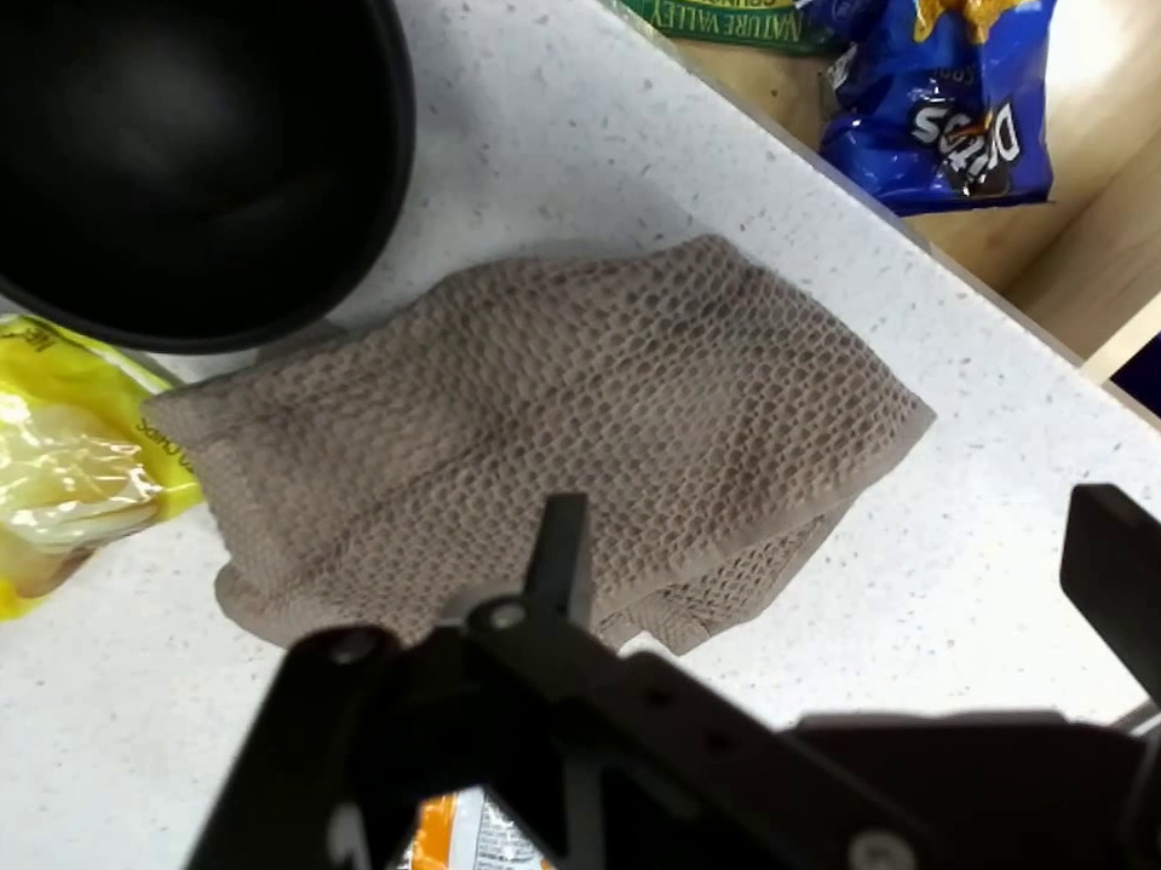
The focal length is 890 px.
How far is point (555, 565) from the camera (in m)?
0.131
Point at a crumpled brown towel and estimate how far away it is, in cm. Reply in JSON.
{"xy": [607, 410], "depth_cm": 24.2}
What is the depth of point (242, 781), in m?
0.088
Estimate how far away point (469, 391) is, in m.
0.238
